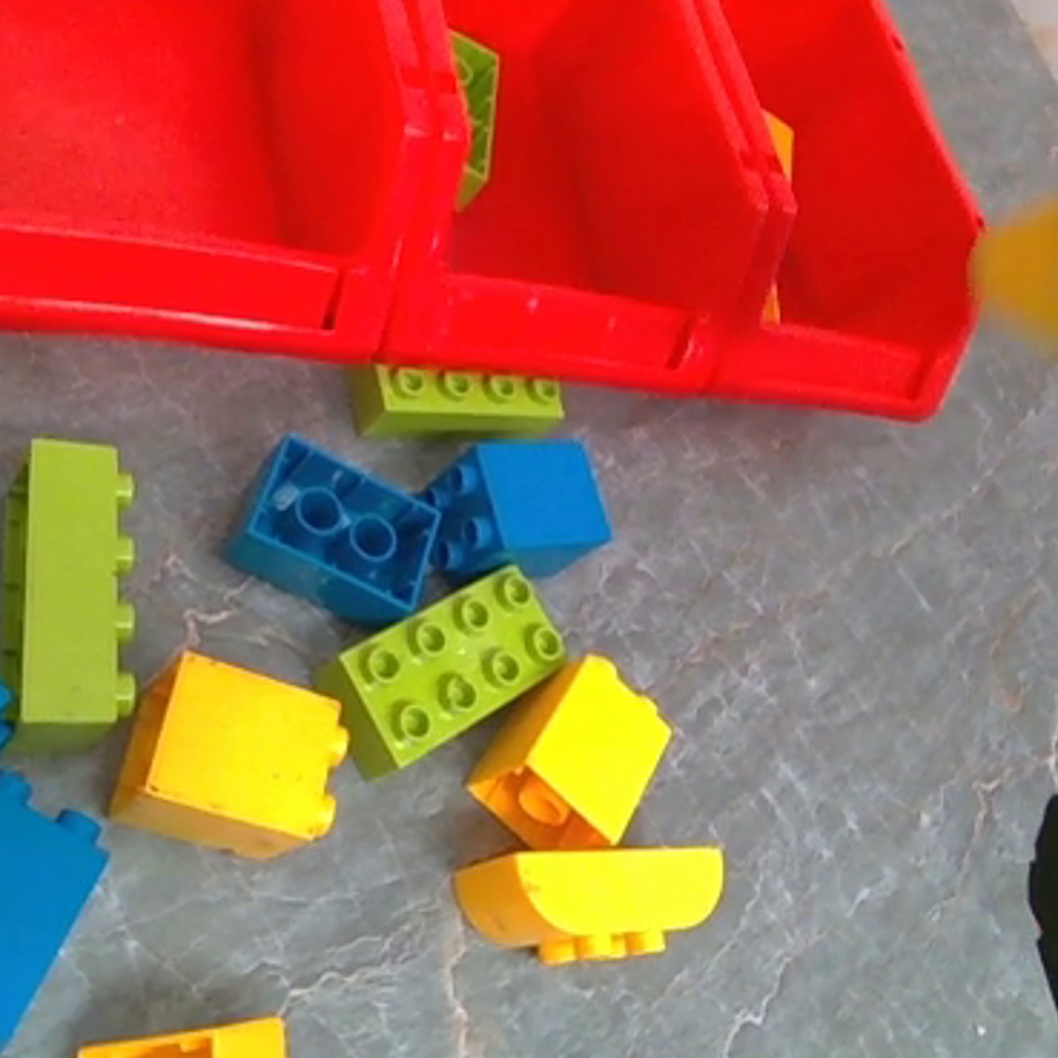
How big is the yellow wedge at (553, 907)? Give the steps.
Actual size ≈ 6.5 cm
Edges: (463, 912), (718, 900)
Apparent size = sqrt((718 - 463)^2 + (912 - 900)^2) = 255 px
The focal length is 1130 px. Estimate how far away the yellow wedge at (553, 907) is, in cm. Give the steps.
Distance = focal length * actual size / apparent size = 1130 * 6.5 / 255 = 28.8 cm
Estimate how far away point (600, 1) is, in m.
0.413
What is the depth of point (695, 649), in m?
0.363
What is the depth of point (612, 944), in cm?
27.4
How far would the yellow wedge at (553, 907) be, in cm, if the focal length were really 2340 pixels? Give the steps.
Distance = focal length * actual size / apparent size = 2340 * 6.5 / 255 = 59.6 cm
